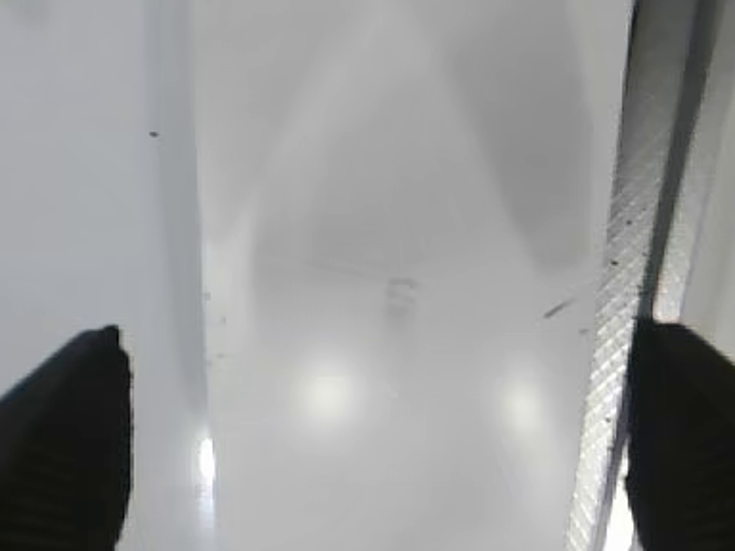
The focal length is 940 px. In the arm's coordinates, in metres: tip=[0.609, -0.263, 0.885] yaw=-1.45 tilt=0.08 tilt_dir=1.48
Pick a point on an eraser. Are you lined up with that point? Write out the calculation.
Eraser: pixel (410, 243)
Where the gripper would land: (382, 304)
Error right in the picture ≈ 0.004 m
Error up in the picture ≈ 0.011 m
Picture right, in the arm's axes = (cos(yaw), sin(yaw)) = (cos(-1.45), sin(-1.45)) = (0.121, -0.993)
Picture up, in the arm's axes = (-sin(yaw), cos(yaw)) = (0.993, 0.121)
Move = error right × picture right + error up × picture up = 0.004 × (0.121, -0.993) + 0.011 × (0.993, 0.121) = (0.011, -0.003) m
New position = tip + move = (0.609, -0.263) + (0.011, -0.003) = (0.620, -0.266) m
Distance to move = √(0.011² + (-0.003)²) = 0.011 m
Lined up (within 0.02 m)? 0.011 < 0.02, so yes
